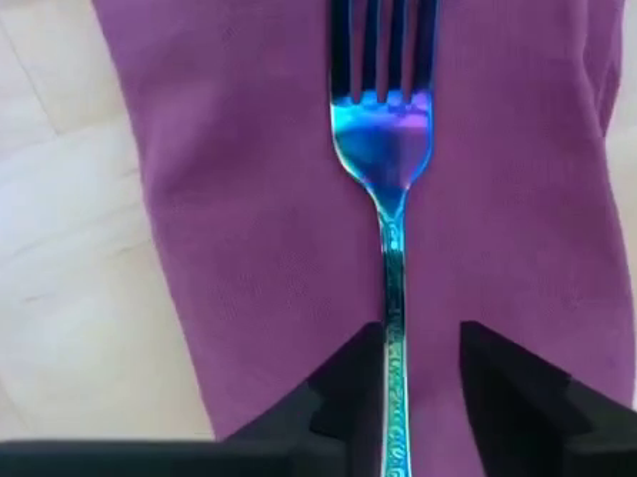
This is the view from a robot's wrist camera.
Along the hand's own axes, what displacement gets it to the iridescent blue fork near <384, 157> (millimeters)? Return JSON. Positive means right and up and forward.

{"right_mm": -9, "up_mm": 41, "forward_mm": 17}

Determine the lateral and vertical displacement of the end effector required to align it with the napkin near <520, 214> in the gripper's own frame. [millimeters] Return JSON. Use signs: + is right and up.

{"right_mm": 27, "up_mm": 25}

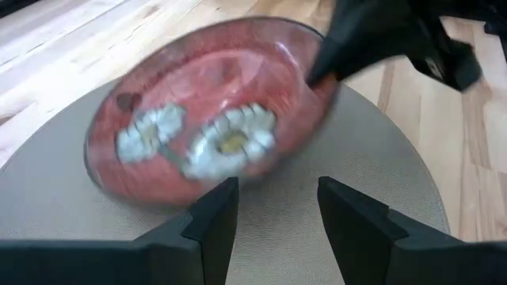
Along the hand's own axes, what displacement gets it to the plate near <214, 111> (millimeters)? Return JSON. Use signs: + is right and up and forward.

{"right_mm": -43, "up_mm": 12, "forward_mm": 101}

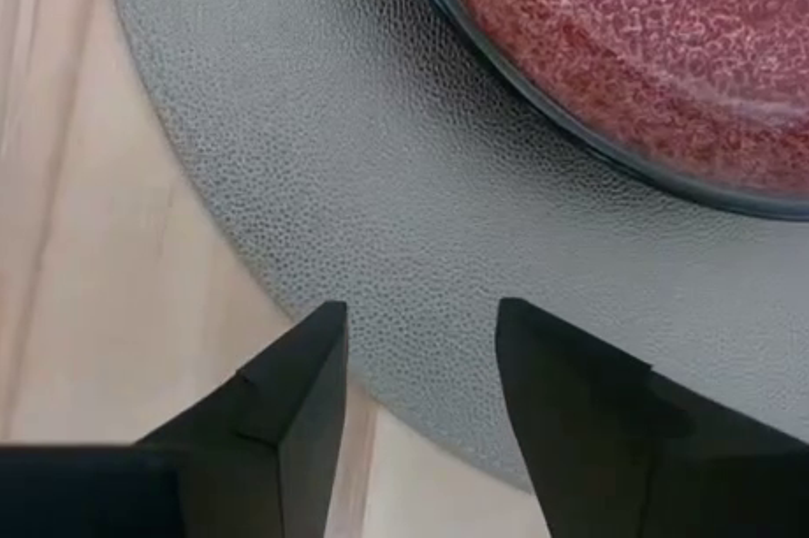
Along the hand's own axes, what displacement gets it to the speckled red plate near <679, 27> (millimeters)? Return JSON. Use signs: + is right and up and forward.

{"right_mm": 64, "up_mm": 53, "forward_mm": 47}

